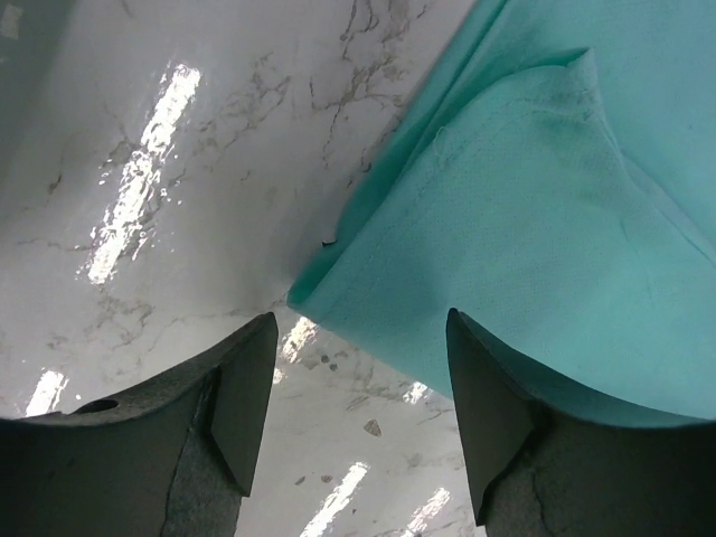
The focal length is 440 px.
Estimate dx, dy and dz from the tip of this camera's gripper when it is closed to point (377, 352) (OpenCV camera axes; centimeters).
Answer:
(0.7, 1.4, 2.5)

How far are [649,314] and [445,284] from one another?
0.105 meters

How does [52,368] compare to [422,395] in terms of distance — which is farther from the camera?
[422,395]

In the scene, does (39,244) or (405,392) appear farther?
(405,392)

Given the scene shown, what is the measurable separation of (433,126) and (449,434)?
137 millimetres

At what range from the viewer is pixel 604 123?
15.1 cm

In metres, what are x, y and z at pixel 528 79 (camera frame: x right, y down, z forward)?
(0.054, -0.063, 0.143)

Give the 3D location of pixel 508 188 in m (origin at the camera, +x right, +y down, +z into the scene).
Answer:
(0.053, -0.030, 0.159)

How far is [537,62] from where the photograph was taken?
5.63 inches

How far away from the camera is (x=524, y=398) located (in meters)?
0.078

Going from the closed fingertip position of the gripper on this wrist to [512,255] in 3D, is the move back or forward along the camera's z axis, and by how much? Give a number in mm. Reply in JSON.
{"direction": "forward", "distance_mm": 21}

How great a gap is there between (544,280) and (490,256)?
0.093 ft

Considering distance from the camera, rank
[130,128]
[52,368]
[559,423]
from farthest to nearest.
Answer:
[52,368] → [130,128] → [559,423]

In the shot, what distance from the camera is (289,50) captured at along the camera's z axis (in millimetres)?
127

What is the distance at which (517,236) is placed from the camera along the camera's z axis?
168 mm

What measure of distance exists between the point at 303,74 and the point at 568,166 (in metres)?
0.100

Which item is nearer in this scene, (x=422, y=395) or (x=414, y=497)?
(x=422, y=395)

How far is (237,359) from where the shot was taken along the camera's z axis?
0.103m

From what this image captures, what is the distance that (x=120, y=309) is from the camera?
0.147 m

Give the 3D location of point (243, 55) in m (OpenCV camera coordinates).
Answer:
(-0.035, -0.062, 0.125)

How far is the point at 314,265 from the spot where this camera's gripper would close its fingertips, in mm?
26

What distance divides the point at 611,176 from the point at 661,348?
0.100 m

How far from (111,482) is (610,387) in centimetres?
22.1

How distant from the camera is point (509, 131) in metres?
0.150

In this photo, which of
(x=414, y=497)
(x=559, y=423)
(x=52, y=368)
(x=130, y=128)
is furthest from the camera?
(x=414, y=497)

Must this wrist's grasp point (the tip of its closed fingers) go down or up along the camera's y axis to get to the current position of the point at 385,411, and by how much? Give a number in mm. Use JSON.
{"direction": "down", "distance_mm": 42}

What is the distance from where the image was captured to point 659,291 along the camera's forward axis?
19.4cm
